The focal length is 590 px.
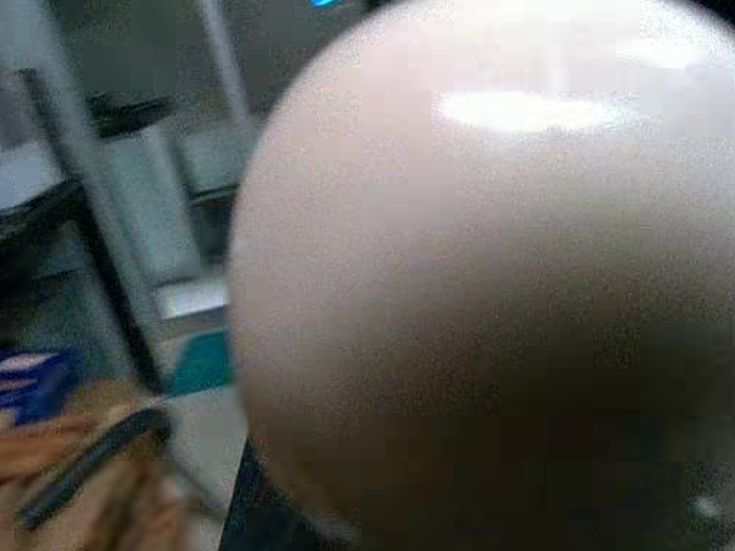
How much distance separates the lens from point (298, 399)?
0.278 feet

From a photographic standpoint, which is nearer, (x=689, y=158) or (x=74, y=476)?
(x=689, y=158)

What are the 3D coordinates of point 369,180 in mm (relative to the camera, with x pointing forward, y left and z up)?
(72, 0, 12)

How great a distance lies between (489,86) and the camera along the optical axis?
2.87 inches

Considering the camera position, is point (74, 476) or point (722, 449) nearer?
point (722, 449)

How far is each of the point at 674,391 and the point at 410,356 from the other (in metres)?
0.03

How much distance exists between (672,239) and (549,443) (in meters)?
0.03

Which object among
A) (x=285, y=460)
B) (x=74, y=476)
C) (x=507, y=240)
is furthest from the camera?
(x=74, y=476)

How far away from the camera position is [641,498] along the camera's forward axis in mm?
79

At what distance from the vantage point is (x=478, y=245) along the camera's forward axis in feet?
0.22

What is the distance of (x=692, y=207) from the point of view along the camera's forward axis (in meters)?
0.07

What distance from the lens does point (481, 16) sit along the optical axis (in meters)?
0.08

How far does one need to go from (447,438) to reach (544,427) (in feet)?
0.04

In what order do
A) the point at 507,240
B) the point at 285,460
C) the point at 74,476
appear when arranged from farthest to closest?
the point at 74,476 > the point at 285,460 > the point at 507,240

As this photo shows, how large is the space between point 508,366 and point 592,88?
0.117ft

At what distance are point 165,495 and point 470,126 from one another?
36.16 inches

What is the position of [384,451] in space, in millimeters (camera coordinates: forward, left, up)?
(79, -2, -23)

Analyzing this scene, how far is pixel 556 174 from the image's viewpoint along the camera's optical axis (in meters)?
0.07

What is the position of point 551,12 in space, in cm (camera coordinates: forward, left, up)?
(7.9, -2.5, 3.6)

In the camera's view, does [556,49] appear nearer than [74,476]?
Yes

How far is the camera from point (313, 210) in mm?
77

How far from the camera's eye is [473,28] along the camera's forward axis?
0.259 ft

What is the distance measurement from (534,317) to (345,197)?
0.03 m
